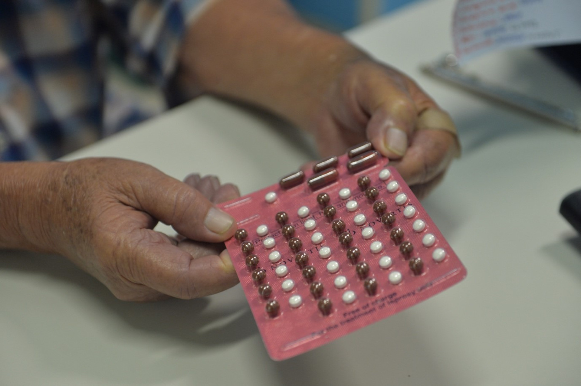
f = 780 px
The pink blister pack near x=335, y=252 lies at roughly 49 centimetres from the camera.
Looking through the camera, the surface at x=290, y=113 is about 69 centimetres away.
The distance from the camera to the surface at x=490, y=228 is 58 centimetres.
